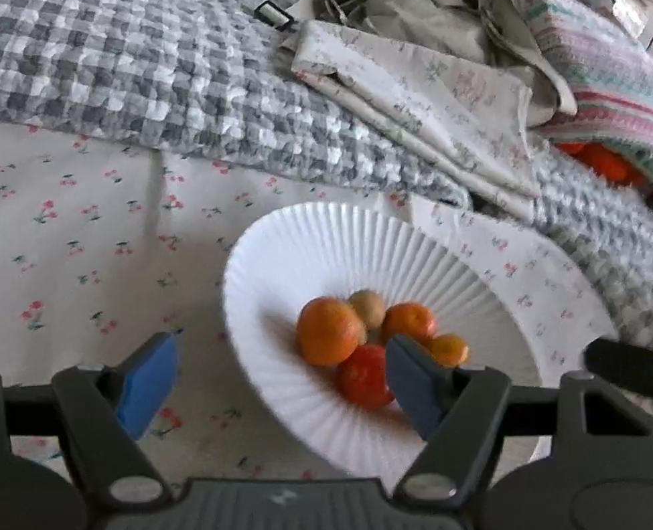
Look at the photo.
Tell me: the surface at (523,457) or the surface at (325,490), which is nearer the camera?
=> surface at (325,490)
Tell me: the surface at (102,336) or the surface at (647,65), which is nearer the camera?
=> surface at (102,336)
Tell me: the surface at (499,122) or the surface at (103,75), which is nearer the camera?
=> surface at (103,75)
